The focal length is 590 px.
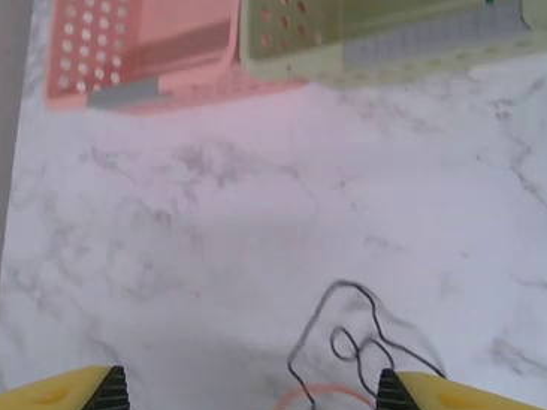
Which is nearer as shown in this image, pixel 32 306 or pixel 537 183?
pixel 537 183

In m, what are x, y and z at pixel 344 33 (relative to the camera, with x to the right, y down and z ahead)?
(0.044, -0.108, 0.367)

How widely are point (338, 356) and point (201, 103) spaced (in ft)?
0.69

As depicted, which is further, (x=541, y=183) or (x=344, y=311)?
(x=344, y=311)

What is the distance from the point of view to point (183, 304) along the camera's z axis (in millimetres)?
448

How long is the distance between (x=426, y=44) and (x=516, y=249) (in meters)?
0.12

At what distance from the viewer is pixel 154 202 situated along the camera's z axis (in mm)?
484

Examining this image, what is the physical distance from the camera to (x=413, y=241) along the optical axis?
1.088 feet

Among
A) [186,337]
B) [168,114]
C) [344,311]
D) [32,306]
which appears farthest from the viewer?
[32,306]

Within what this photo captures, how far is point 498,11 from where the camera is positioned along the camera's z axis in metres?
0.23

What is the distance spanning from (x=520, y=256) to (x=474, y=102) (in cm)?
8.4

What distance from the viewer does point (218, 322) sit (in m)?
0.42

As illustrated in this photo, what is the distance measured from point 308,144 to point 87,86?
0.21 metres

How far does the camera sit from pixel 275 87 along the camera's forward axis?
389 mm

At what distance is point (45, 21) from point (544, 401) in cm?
60.5

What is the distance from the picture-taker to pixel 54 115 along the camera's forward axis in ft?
1.99

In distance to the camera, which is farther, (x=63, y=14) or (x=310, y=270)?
(x=63, y=14)

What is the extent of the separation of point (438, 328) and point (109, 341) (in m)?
0.30

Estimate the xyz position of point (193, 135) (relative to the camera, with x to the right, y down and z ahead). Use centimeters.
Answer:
(-6.3, -5.5, 45.9)

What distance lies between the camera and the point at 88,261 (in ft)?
1.76

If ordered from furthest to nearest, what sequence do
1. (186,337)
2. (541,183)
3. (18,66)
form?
(18,66)
(186,337)
(541,183)

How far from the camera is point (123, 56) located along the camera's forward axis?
19.76 inches

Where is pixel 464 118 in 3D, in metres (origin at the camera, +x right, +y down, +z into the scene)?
(0.102, -0.046, 0.318)
